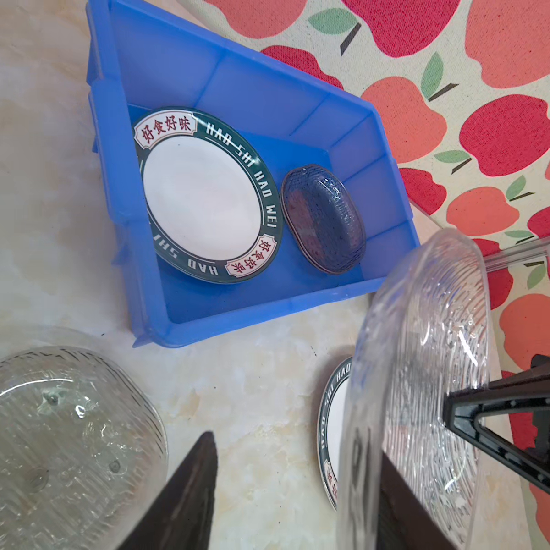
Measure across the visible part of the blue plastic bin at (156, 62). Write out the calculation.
Real span ≈ 24.1 cm
Edges: (217, 35), (281, 315)
Apparent span = sqrt((281 - 217)^2 + (315 - 35)^2) = 287 px
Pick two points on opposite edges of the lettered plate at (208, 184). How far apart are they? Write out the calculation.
Real span ≈ 18.0 cm
Edges: (196, 110), (228, 283)
Apparent span = sqrt((228 - 196)^2 + (283 - 110)^2) = 176 px
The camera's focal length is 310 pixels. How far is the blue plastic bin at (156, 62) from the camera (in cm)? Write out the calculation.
Depth = focal length * real span / apparent span = 310 * 24.1 / 287 = 26.0 cm
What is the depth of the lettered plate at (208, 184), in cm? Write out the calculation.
Depth = focal length * real span / apparent span = 310 * 18.0 / 176 = 31.7 cm
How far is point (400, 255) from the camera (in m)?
0.425
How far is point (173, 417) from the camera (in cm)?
26.1
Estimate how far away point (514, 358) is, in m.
0.767
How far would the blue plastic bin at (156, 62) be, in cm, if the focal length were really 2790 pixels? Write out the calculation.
Depth = focal length * real span / apparent span = 2790 * 24.1 / 287 = 234.3 cm
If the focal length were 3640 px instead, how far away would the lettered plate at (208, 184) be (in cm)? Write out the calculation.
Depth = focal length * real span / apparent span = 3640 * 18.0 / 176 = 372.3 cm
